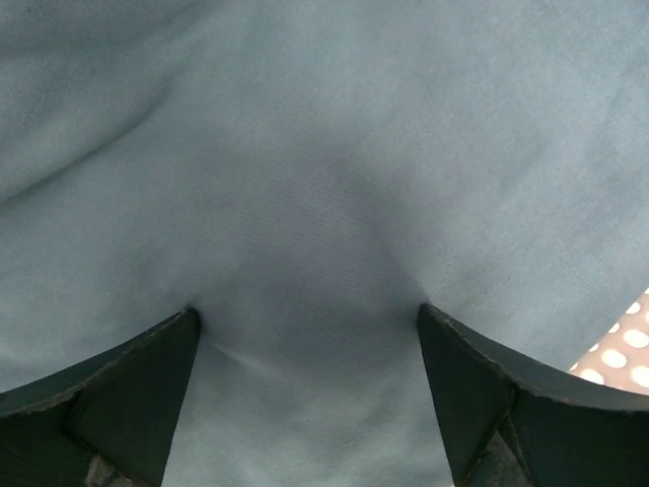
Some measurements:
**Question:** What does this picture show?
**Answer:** It shows a close view of a grey-blue cloth with two dark gripper fingers reaching in from the lower corners.

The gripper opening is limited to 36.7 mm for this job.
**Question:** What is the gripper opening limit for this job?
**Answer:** 36.7 mm

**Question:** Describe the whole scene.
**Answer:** A grey-blue piece of fabric with soft folds fills most of the view. Two dark gripper fingers come in from the bottom left and bottom right. At the right edge, a peach-coloured surface with white dots shows past the edge of the fabric.

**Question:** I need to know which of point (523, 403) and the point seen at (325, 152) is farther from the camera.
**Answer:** the point seen at (325, 152)

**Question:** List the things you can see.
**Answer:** A grey-blue cloth, two dark gripper fingers and a bit of peach surface with white dots.

